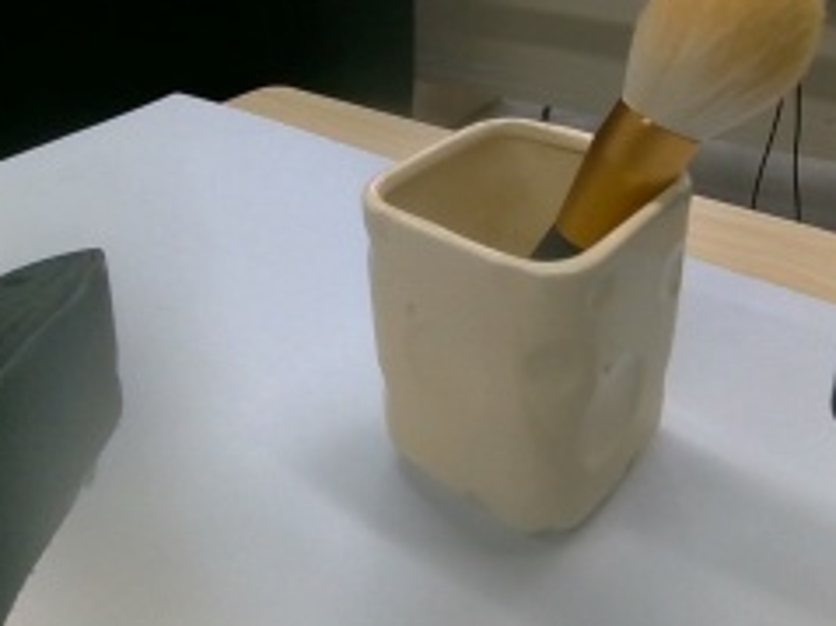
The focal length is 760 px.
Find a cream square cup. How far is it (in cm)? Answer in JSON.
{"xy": [526, 344], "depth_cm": 20.2}
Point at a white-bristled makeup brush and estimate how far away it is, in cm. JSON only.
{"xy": [725, 36], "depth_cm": 18.8}
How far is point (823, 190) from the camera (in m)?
1.423
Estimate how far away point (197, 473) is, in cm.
28.2
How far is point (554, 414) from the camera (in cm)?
21.4
